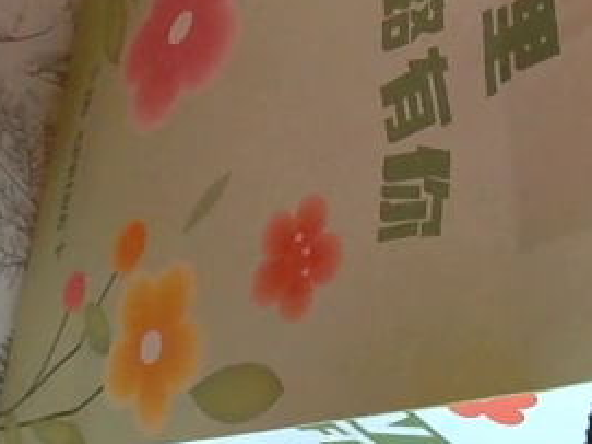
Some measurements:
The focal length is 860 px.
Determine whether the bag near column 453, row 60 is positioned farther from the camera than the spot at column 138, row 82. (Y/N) N.
